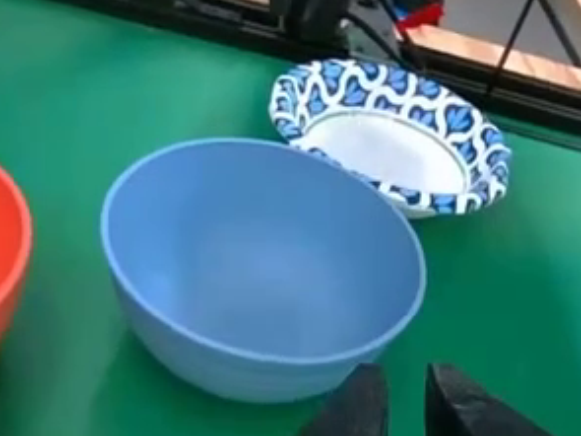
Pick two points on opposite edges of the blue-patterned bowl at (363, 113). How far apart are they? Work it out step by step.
True size ≈ 18.2 cm
Edges: (292, 69), (500, 196)
Size in pixels = √((500 - 292)² + (196 - 69)²) = 244 px
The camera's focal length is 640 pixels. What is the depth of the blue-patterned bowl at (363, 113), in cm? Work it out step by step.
Distance from the camera = focal length · true size / size in pixels = 640 · 18.2 / 244 = 47.7 cm
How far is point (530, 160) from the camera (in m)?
0.584
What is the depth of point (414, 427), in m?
0.331
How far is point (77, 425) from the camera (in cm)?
28.2
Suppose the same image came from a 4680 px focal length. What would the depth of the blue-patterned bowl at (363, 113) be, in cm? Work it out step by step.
Distance from the camera = focal length · true size / size in pixels = 4680 · 18.2 / 244 = 349.1 cm
